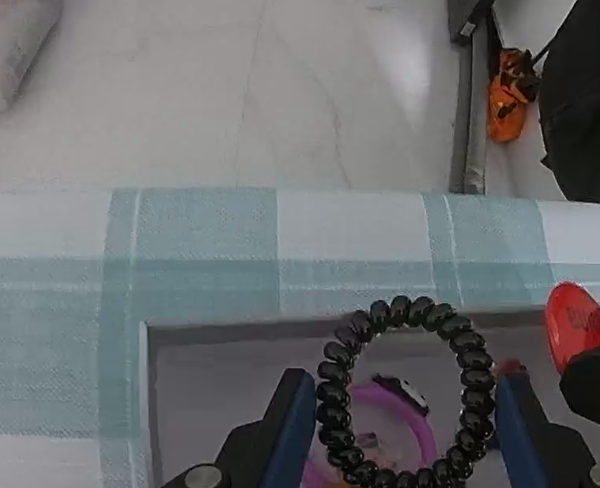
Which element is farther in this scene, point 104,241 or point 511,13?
point 511,13

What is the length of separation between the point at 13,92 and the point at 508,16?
908mm

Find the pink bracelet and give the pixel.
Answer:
[380,459]

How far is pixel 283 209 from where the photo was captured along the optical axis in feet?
0.70

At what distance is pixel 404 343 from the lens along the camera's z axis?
19.3 cm

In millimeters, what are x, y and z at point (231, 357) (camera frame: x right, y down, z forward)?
(-24, 37, 159)

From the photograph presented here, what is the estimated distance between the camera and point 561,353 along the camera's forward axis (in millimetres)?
109

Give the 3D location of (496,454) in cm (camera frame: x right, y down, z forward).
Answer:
(8.1, 9.0, 18.1)

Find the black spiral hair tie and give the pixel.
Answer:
(408, 400)

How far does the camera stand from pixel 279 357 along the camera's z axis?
0.17 m

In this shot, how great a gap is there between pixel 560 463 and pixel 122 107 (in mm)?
789

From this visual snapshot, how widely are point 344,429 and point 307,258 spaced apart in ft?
0.33

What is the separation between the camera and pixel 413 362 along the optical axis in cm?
19.3

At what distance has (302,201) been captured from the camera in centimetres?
21.6

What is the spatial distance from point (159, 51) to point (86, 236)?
0.71m

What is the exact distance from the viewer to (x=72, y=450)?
0.16 meters

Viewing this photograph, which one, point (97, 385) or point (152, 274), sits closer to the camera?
point (97, 385)

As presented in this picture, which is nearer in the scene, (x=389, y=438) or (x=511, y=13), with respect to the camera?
(x=389, y=438)

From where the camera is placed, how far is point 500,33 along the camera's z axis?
852 mm
